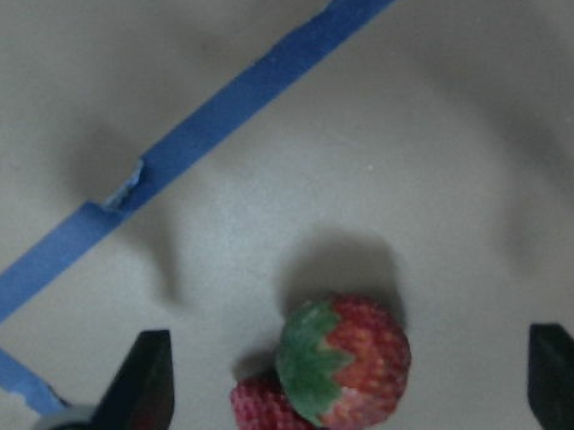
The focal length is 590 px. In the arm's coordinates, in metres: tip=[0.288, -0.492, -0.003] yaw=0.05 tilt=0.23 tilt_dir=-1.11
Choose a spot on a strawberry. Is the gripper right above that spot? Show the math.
Strawberry: at (343, 351)
Where the gripper would land: (346, 340)
Gap right in the image ≈ -0.004 m
Gap up in the image ≈ 0.013 m
Image right, in the arm's axes = (cos(yaw), sin(yaw)) = (cos(0.05), sin(0.05)) = (0.999, 0.050)
Image up, in the arm's axes = (-sin(yaw), cos(yaw)) = (-0.050, 0.999)
Move = gap right × image right + gap up × image up = -0.004 × (0.999, 0.050) + 0.013 × (-0.050, 0.999) = (-0.005, 0.013) m
Goal = tip + move = (0.288, -0.492) + (-0.005, 0.013) = (0.283, -0.479) m
Length of the move = √((-0.005)² + 0.013²) = 0.014 m
Lined up (within 0.02 m)? 0.014 < 0.02, so yes
